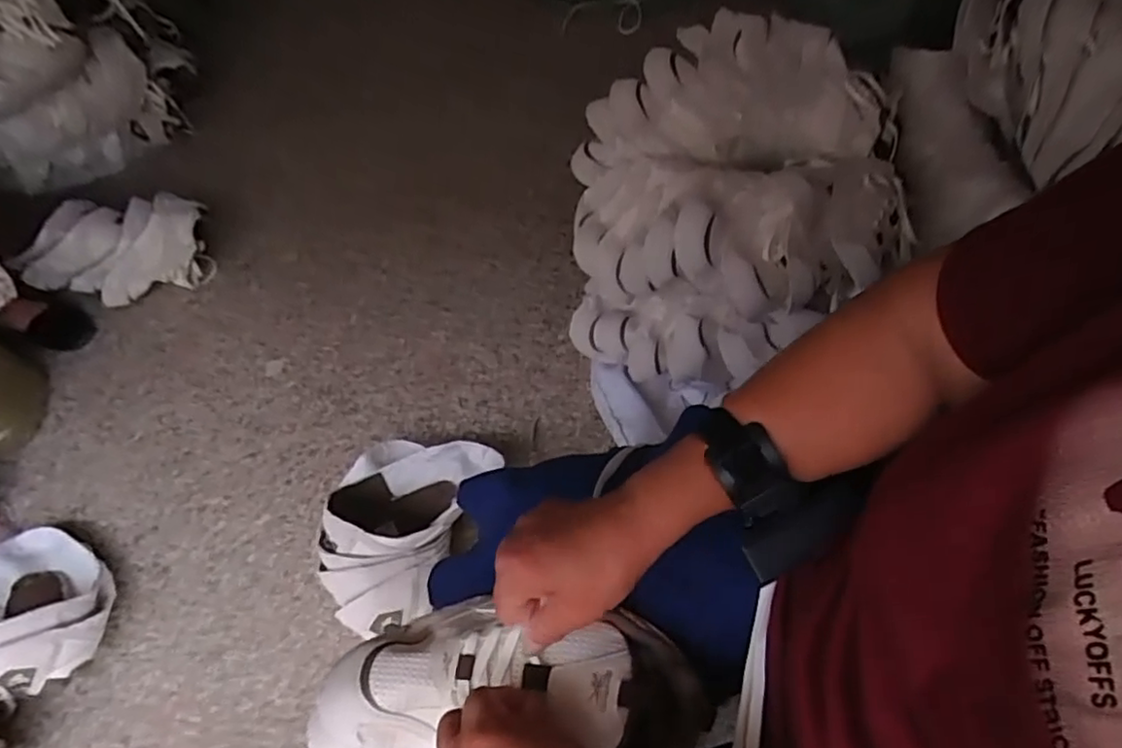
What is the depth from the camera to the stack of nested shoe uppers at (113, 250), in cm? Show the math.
Opposite edges: (11, 261), (207, 248)
Actual size across the line of sight: about 35.1 cm
Size in the image = sqrt((207 - 11)^2 + (261 - 248)^2) = 196 px
Focal length: about 650 px
Depth = focal length * actual size / size in the image = 650 * 35.1 / 196 = 116.4 cm
